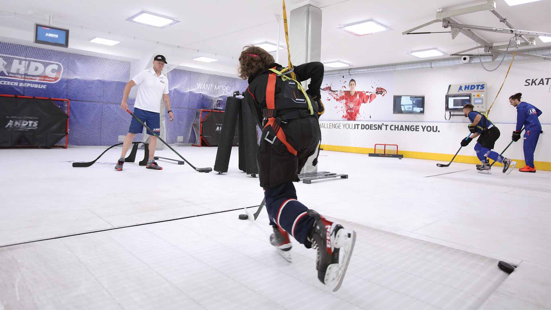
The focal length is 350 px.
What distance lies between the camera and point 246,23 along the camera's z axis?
7.18m

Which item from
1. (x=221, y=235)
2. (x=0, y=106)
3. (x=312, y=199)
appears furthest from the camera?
(x=0, y=106)

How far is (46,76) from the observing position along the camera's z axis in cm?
952

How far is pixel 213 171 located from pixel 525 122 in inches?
273

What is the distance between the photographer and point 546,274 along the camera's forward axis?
1845mm

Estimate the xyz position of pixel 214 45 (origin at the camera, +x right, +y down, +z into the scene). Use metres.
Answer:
(-1.64, -2.94, 9.33)

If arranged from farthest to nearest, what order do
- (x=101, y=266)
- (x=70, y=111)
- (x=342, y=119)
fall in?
1. (x=342, y=119)
2. (x=70, y=111)
3. (x=101, y=266)

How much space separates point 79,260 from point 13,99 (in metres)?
8.50

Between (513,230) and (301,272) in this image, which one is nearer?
(301,272)

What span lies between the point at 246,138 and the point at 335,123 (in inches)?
311

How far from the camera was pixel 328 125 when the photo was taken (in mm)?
12578

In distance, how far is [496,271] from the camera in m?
1.86

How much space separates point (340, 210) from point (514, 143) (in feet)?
25.0

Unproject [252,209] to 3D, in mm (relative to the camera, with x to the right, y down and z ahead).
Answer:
(-203, 476, 3059)

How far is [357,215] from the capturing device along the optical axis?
2.99 metres

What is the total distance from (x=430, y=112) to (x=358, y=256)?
30.4 ft

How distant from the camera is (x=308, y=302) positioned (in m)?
1.46

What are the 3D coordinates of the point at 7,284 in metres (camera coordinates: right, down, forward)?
(-1.13, 0.55, 1.47)

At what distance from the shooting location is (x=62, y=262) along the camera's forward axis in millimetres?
1735

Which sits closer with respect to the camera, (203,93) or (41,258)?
(41,258)

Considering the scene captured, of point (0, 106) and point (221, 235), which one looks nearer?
point (221, 235)

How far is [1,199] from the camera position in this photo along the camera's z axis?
3.01 metres

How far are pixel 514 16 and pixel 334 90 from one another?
6697 millimetres
